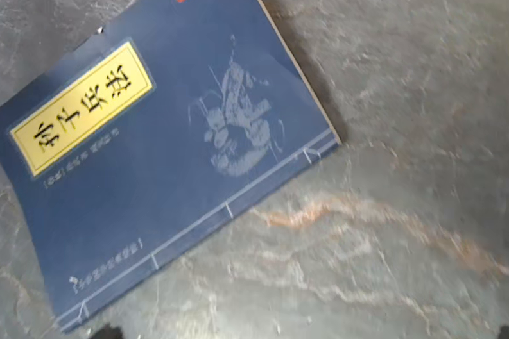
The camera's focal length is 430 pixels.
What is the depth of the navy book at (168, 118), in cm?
25.6
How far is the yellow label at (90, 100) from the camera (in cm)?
27.1
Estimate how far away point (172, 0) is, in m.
0.250
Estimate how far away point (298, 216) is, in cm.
22.1
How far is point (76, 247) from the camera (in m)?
0.247
